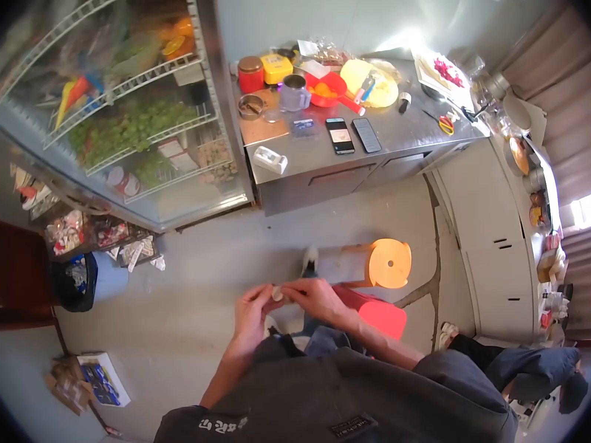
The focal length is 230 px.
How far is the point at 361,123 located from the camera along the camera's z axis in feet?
2.729

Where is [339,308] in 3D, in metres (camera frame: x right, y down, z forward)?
(0.085, 0.170, 0.418)

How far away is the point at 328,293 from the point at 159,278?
4.438 feet

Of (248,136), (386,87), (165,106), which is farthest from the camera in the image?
(386,87)

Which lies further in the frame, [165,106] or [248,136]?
[248,136]

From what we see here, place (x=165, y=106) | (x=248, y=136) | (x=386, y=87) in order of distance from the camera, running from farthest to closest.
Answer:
(x=386, y=87) → (x=248, y=136) → (x=165, y=106)

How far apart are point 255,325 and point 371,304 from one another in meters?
0.776

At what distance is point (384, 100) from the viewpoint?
2.830ft

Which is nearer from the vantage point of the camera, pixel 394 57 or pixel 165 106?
pixel 165 106

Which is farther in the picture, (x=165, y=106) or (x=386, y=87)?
(x=386, y=87)

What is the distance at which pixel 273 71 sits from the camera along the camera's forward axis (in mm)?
769

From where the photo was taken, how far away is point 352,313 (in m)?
0.415

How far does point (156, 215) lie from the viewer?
109.9cm

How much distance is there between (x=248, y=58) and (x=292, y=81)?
20.8 cm

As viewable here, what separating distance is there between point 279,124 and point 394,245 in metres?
0.815

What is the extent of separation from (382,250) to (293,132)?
2.359 ft

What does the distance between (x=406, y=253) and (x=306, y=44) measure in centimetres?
115.3

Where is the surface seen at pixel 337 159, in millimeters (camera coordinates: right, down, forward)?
(151, -223, 796)

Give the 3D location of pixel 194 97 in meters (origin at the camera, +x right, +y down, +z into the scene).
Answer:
(-0.699, -0.847, 1.282)

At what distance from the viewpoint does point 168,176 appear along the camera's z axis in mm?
788

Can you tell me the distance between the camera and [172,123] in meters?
0.549

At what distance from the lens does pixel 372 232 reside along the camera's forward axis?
1657mm

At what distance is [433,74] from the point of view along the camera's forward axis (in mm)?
773
